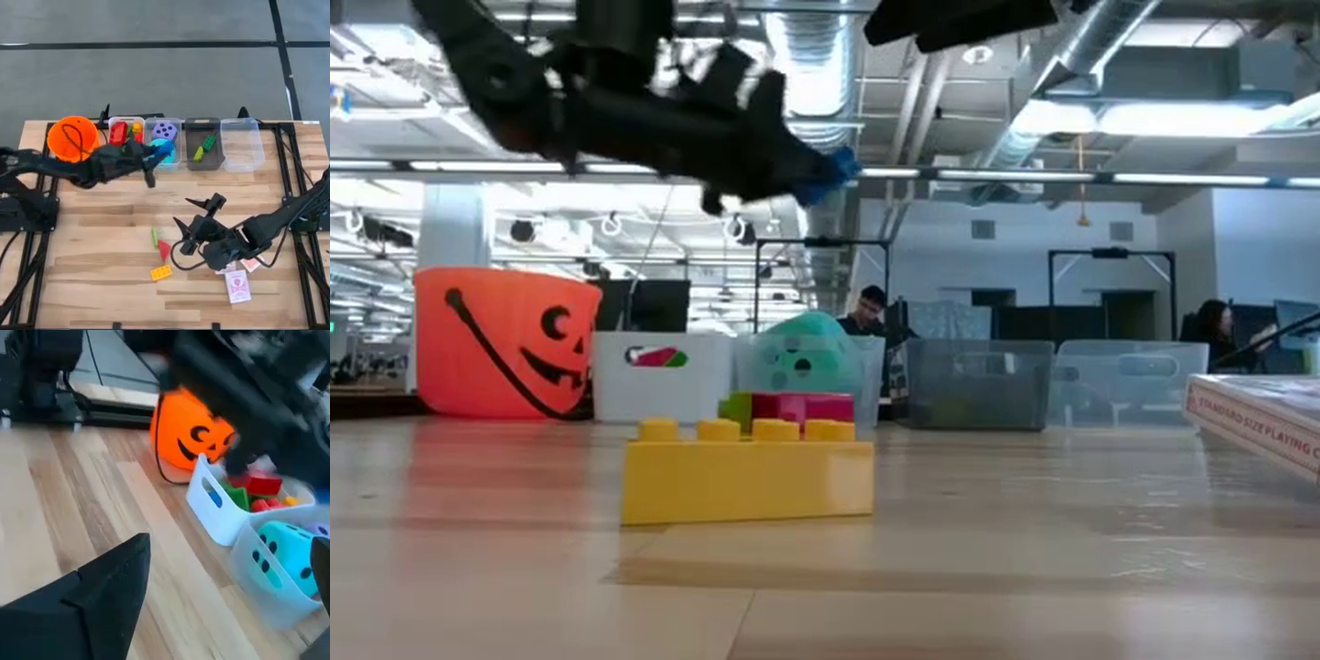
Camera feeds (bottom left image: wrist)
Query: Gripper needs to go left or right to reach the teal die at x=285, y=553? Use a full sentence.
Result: Compared with the jaws, the teal die at x=285, y=553 is off to the right.
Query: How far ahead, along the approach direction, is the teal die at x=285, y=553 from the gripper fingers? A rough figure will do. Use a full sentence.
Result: The fingertips would draw level with the teal die at x=285, y=553 after a forward move of 22 centimetres.
